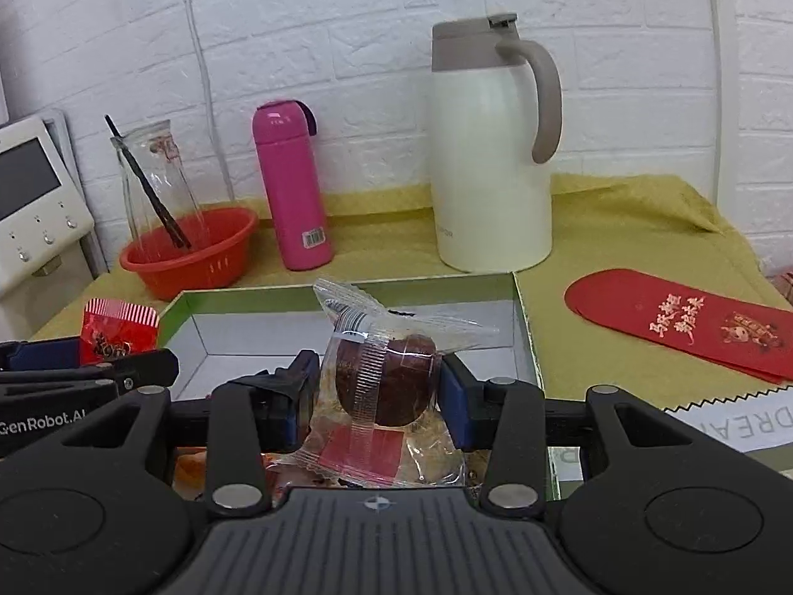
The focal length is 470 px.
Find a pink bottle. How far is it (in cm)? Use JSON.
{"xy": [283, 126], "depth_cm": 49.4}
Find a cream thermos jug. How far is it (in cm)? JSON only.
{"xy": [497, 92], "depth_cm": 41.0}
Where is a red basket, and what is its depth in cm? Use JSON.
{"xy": [217, 265], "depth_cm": 50.8}
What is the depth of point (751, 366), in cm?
25.8
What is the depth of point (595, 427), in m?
0.075
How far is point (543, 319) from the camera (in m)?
0.383
